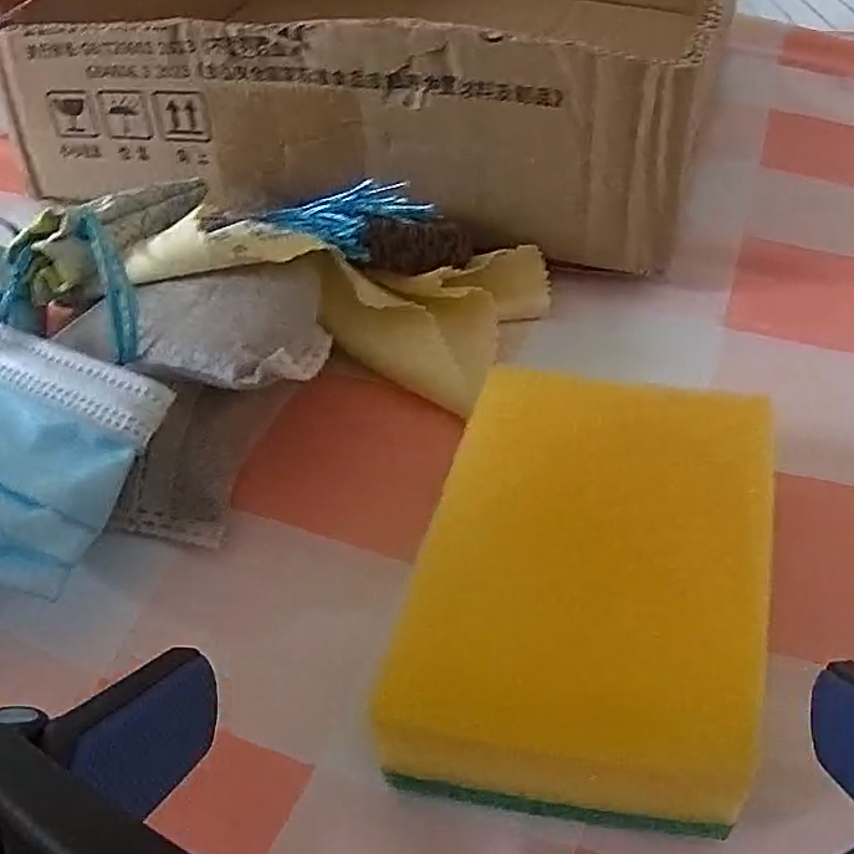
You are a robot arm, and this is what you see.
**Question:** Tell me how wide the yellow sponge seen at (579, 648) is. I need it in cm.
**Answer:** 6.7 cm

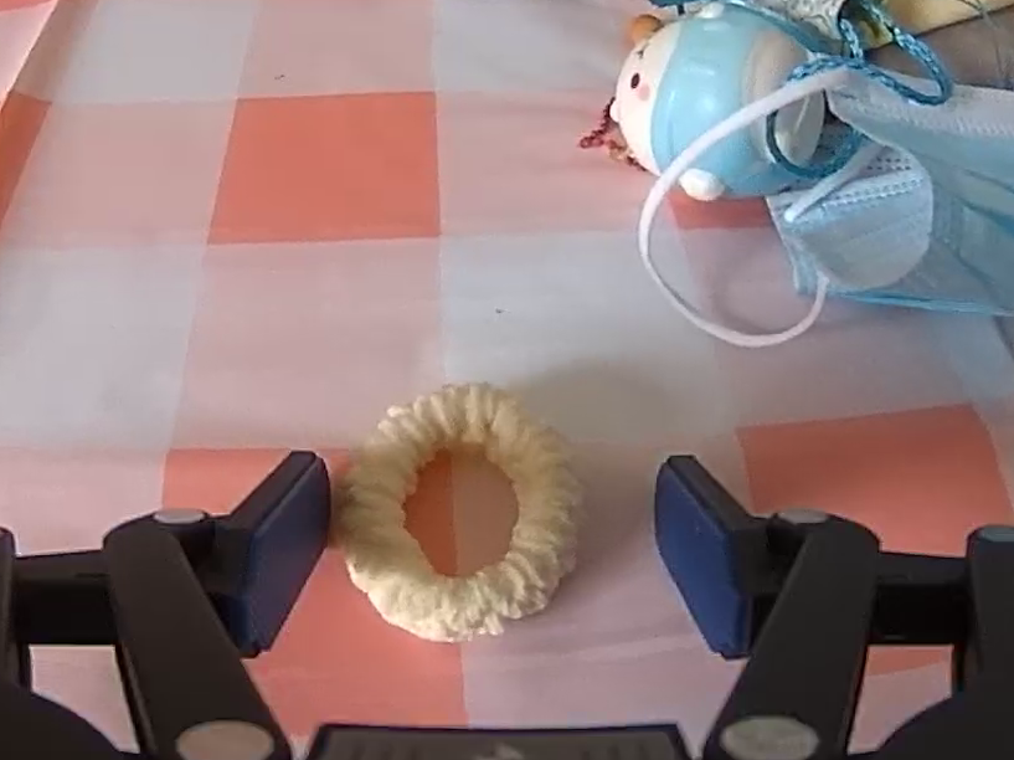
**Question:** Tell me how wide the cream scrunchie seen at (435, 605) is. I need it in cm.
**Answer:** 4.0 cm

